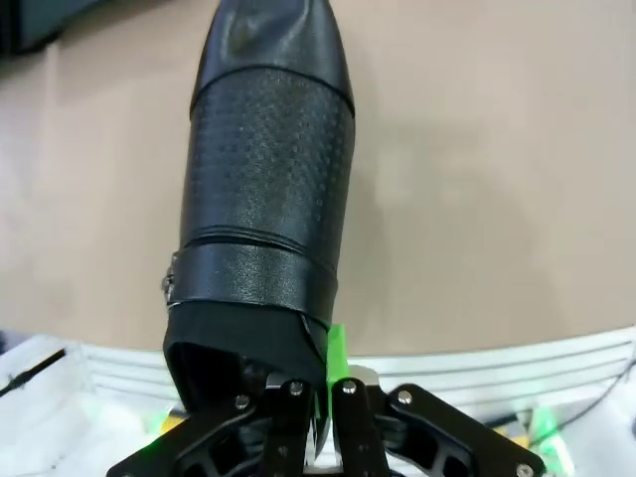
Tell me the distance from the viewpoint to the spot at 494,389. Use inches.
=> About 17.6 inches
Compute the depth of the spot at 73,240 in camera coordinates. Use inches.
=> About 13.3 inches
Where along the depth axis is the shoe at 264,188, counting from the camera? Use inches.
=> About 4.7 inches
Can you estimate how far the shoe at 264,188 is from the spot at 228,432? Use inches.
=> About 3.1 inches
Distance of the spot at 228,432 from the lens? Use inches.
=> About 3.5 inches
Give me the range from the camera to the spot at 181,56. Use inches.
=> About 11.0 inches
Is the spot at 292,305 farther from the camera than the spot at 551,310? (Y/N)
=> N
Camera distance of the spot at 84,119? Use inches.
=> About 12.0 inches
